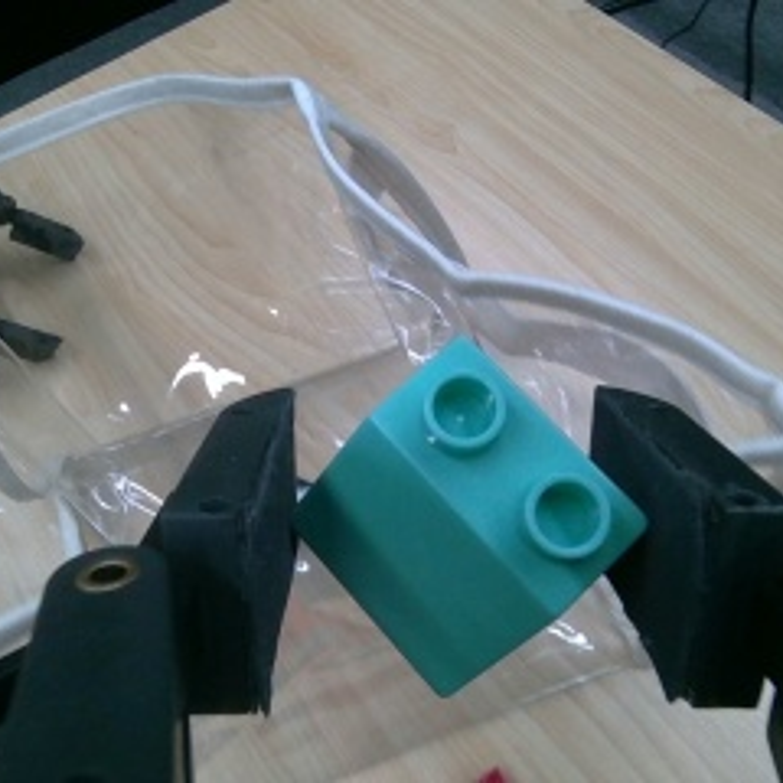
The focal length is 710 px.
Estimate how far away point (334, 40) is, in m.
0.540
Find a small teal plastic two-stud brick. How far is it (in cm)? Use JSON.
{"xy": [464, 520], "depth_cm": 7.8}
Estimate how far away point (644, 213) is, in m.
0.443
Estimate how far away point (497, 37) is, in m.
0.531
